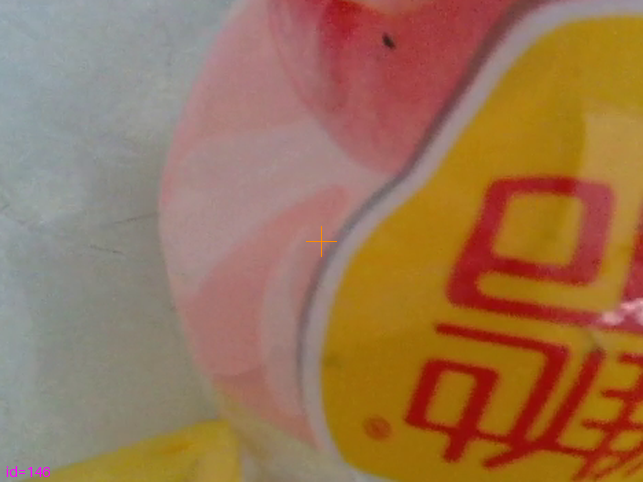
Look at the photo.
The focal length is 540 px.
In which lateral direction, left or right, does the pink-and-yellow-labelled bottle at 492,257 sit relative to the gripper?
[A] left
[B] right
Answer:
B
